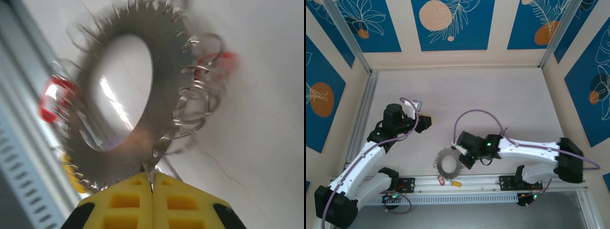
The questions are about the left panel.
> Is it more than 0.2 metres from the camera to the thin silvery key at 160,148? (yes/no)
no
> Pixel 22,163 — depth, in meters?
0.208 metres
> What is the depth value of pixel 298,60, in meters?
0.150 metres
